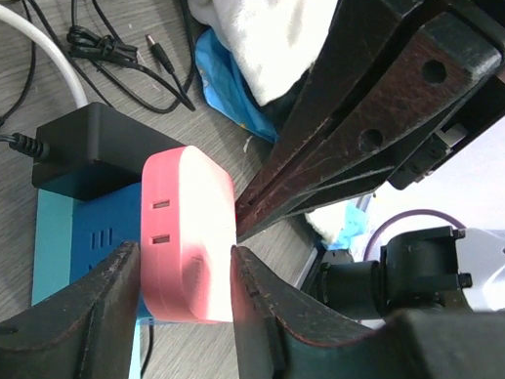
**Question:** For someone being photographed and looking back at this camera, is the black adapter at <89, 150> on their right or left?
**Answer:** right

**Question:** If I tell you to grab whichever is farther right in the image, which do you take, the black adapter at <89, 150> or the pink plug at <187, 232>?
**Answer:** the pink plug

